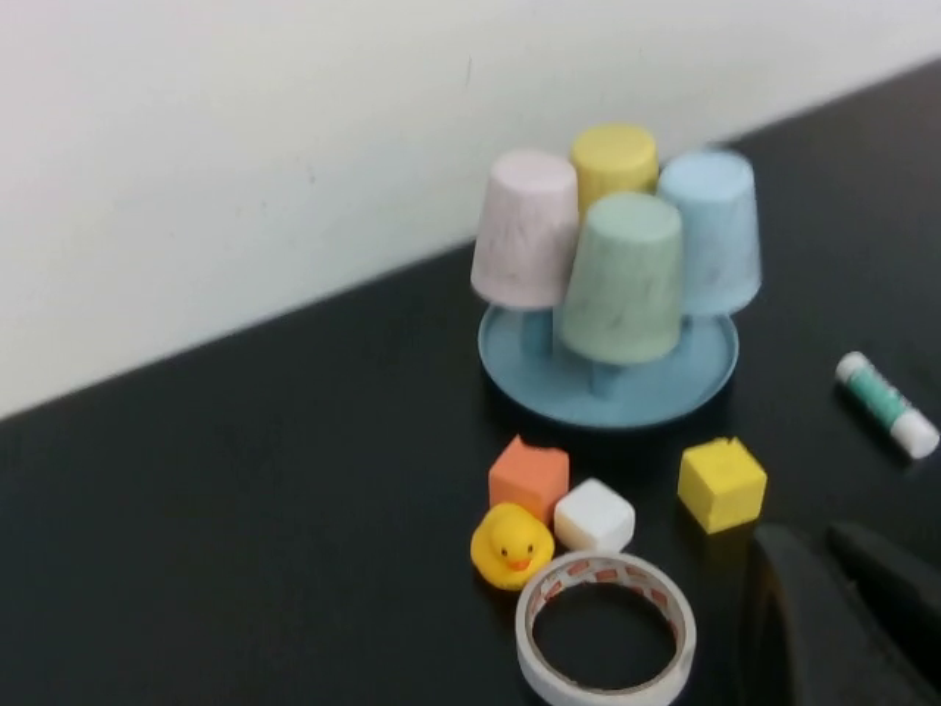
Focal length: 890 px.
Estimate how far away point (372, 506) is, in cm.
56.2
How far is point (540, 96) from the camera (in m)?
0.814
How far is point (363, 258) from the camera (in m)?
0.778
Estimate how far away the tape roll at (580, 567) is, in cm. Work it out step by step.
Real size ≈ 9.2 cm
Edges: (515, 628), (694, 628)
Apparent size = 694 − 515 = 179 px
Depth = focal length × real size / apparent size = 890 × 9.2 / 179 = 45.7 cm
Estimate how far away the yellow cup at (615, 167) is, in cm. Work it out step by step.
Real size ≈ 5.7 cm
Edges: (576, 174), (656, 161)
Apparent size = √((656 − 576)² + (174 − 161)²) = 81 px
Depth = focal length × real size / apparent size = 890 × 5.7 / 81 = 62.6 cm
